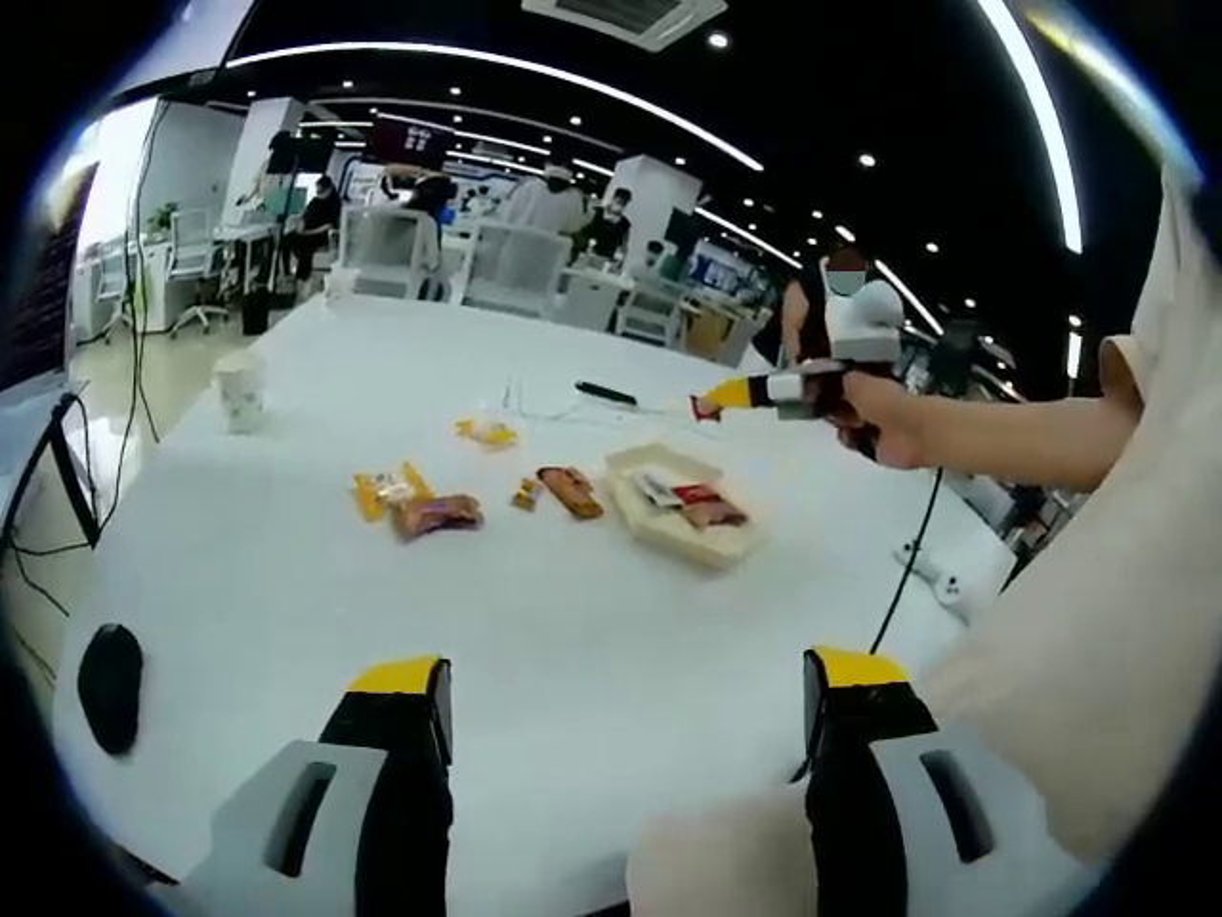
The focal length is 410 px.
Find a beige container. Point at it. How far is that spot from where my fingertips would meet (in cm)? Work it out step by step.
Where the fingertips would meet: pixel (612, 626), depth ≈ 12.4 cm
Beige container: pixel (718, 545), depth ≈ 45.5 cm
Forward = object depth − fingertip depth = 45.5 − 12.4 = 33.1 cm
Right of the fingertips ≈ 11.7 cm
Down from the fingertips ≈ 3.7 cm
Straight-line distance = √(forward² + right² + down²) = √(33.1² + 11.7² + 3.7²) = 35.3 cm
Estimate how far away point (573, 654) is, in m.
0.289
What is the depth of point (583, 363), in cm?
88.6
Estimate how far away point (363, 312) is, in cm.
75.2
